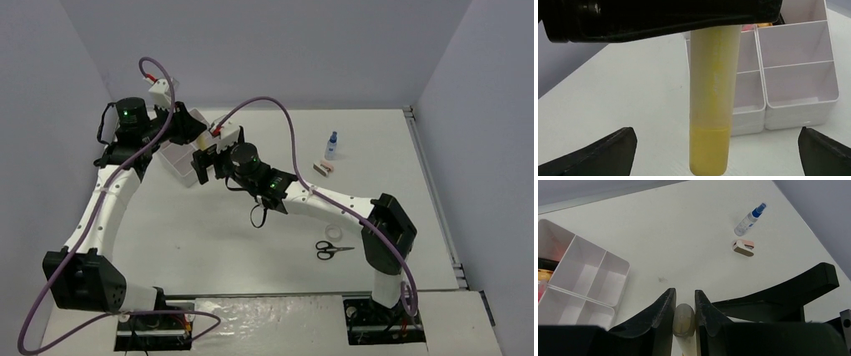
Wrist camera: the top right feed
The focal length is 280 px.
The gripper must shift which way to line up with the white tray seen at (x=801, y=112), left or right? -> right
Figure out the distance from the fingertips to the yellow highlighter seen at (x=712, y=104). Measure in m. -> 0.017 m
How far must the end effector move forward until its tips are level with the white tray seen at (x=801, y=112)? Measure in m. -> 0.140 m
